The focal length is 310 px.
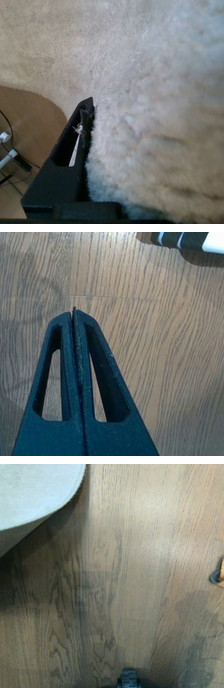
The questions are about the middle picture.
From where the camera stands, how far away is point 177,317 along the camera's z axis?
467 millimetres

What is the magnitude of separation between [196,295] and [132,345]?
0.365ft

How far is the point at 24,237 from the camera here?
14.98 inches

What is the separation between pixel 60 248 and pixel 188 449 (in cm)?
39.7

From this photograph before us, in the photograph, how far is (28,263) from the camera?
0.394 metres

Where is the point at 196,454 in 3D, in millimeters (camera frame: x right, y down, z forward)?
(138, 189, 577)

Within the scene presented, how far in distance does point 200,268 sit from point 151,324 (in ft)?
0.320

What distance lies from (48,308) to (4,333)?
0.073 meters

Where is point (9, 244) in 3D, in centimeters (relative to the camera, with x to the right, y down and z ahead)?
(-13.2, -12.8, 38.0)

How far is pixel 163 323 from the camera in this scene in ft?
1.525

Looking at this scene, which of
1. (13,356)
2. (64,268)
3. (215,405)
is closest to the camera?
(64,268)

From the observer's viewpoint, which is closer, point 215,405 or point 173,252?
point 173,252

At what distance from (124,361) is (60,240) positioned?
19.8 centimetres

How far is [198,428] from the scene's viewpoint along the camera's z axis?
55.4 centimetres

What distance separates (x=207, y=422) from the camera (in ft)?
1.814

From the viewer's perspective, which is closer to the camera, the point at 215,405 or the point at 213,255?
the point at 213,255

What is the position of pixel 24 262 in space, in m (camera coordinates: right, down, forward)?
(-0.114, -0.107, 0.392)

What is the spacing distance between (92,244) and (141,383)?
0.222 m

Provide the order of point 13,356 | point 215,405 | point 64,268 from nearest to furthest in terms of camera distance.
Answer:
point 64,268, point 13,356, point 215,405

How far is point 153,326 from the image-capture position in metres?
0.464

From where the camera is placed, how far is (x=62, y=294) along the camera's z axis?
41.8 cm

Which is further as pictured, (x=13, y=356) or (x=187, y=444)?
(x=187, y=444)

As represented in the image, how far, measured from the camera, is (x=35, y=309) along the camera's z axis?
41.8 cm
